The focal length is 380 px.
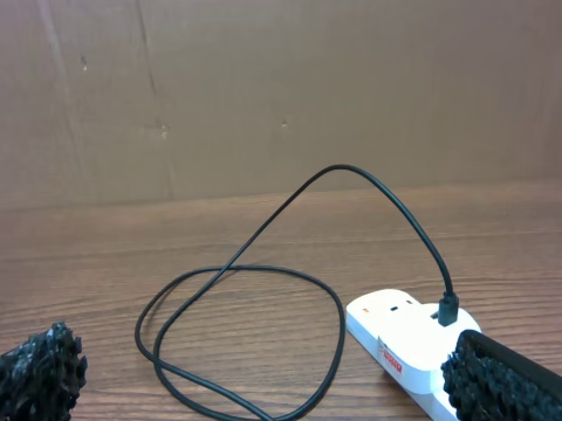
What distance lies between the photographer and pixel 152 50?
1.746 feet

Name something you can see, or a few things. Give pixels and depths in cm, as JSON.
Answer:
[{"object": "brown cardboard wall", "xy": [249, 95], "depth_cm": 55.8}, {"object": "socket", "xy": [397, 333], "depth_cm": 25.7}]

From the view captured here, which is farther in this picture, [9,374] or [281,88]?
[281,88]

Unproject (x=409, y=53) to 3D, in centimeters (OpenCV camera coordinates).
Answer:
(17.9, -22.0, 53.3)

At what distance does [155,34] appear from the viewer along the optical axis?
52.3 cm

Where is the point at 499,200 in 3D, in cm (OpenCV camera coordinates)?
(30.8, -1.4, 54.1)

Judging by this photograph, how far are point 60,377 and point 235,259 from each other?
34.0 centimetres

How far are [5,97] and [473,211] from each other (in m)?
0.70

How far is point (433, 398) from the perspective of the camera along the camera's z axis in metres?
0.24

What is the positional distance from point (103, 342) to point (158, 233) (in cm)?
20.1

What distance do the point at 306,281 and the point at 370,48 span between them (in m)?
0.34

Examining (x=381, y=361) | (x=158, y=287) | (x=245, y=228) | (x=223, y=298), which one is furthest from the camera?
(x=245, y=228)

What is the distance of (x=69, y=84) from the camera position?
55.1cm

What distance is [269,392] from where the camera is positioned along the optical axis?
28.5cm

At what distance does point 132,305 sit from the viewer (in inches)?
15.21

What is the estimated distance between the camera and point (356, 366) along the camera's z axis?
301 millimetres

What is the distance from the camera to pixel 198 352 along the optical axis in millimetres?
324

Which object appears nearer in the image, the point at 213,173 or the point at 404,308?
the point at 404,308
